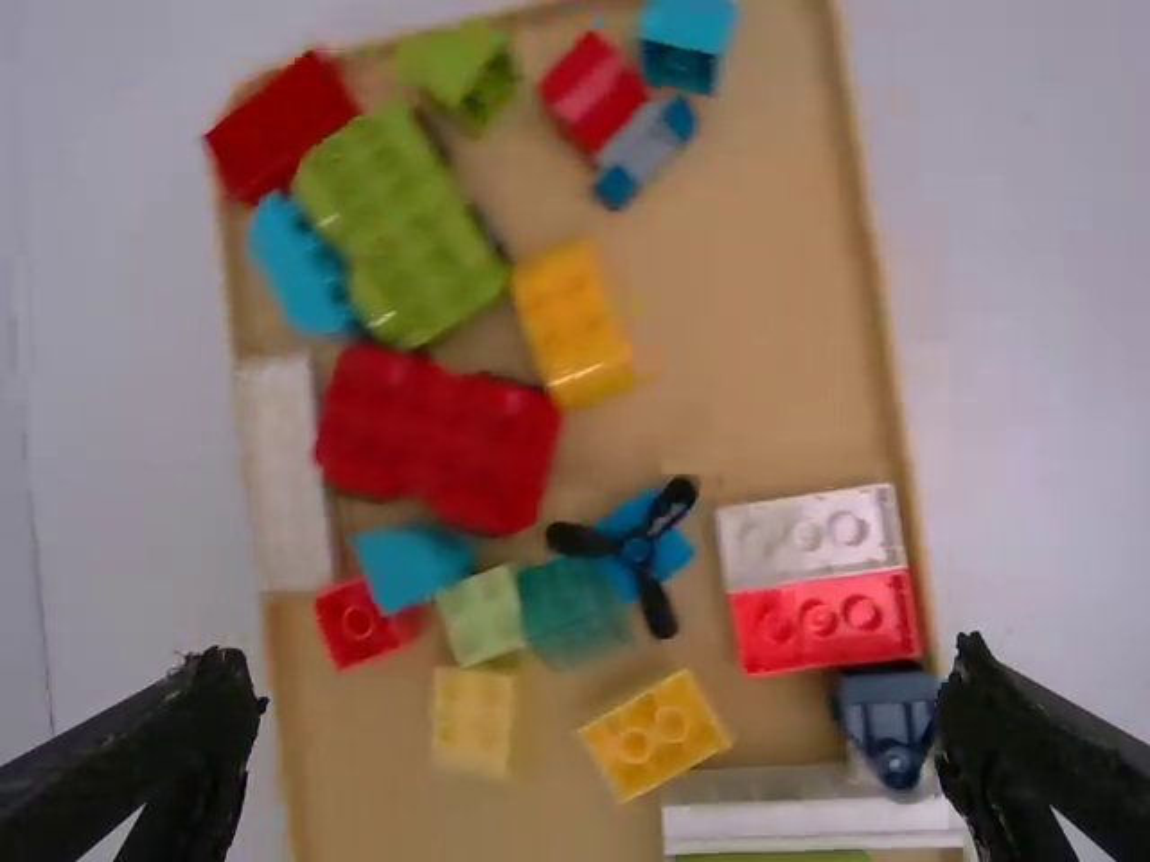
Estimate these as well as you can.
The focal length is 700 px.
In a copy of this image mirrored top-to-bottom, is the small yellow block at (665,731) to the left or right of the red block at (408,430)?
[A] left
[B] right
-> B
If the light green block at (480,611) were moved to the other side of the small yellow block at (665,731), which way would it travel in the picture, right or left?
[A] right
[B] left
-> A
